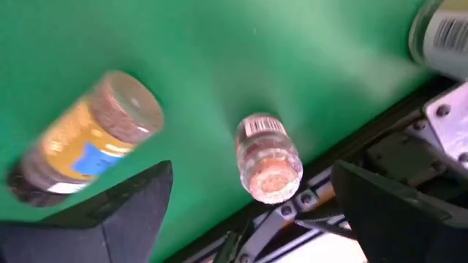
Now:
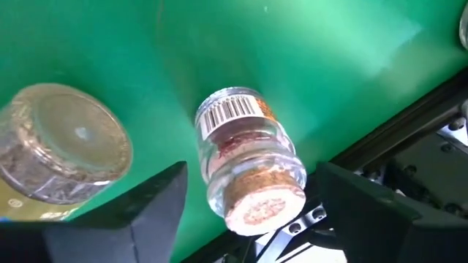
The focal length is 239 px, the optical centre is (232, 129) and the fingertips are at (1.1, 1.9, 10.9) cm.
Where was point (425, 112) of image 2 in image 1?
[393, 114]
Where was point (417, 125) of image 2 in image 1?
[387, 124]
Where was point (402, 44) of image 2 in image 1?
[368, 56]
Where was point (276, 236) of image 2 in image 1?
[269, 216]
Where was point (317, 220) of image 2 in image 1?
[305, 205]
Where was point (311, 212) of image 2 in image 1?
[299, 195]
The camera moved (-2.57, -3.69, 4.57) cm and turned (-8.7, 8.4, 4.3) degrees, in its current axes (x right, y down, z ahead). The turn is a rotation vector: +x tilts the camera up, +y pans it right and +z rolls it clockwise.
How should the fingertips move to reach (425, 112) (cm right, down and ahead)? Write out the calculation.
Match in image 1: (393, 114)
Lens distortion: small
Corrected for the turn = (393, 114) rotated by (8.7, -8.4, -4.3) degrees = (347, 69)
Parallax in x = 347 − 425 = -78 px
Pixels from centre = 347 − 232 = 115 px
Depth = (focal length × move right − pixels from centre × move ahead) ÷ parallax = (239 × (-2.57) − 115 × 4.57) ÷ (-78) = (-614.23 − 525.55) ÷ (-78) = -1139.78 ÷ (-78) = 14.6 cm
Right of the camera = (x − centre x) × depth ÷ focal length = (425 − 232) × 14.6 ÷ 239 = 11.8 cm
Down from the camera = (y − centre y) × depth ÷ focal length = (112 − 129) × 14.6 ÷ 239 = -1.0 cm
From the fingertips = (right, down, depth) − fingertips = (11.8, -1.0, 14.6) − (1.1, 1.9, 10.9) = (10.7, -2.9, 3.7) cm
Is that point where the fingertips would close? no
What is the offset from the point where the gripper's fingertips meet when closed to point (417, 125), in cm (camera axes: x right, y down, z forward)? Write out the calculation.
Match in image 1: (387, 124)
Lens distortion: small
Corrected for the turn = (387, 124) rotated by (8.7, -8.4, -4.3) degrees = (341, 79)
Parallax in x = 341 − 417 = -76 px
Pixels from centre = 341 − 232 = 109 px
Depth = (focal length × move right − pixels from centre × move ahead) ÷ parallax = (239 × (-2.57) − 109 × 4.57) ÷ (-76) = (-614.23 − 498.13) ÷ (-76) = -1112.36 ÷ (-76) = 14.6 cm
Right of the camera = (x − centre x) × depth ÷ focal length = (417 − 232) × 14.6 ÷ 239 = 11.3 cm
Down from the camera = (y − centre y) × depth ÷ focal length = (125 − 129) × 14.6 ÷ 239 = -0.2 cm
From the fingertips = (right, down, depth) − fingertips = (11.3, -0.2, 14.6) − (1.1, 1.9, 10.9) = (10.2, -2.1, 3.7) cm
Is that point where the fingertips would close? no
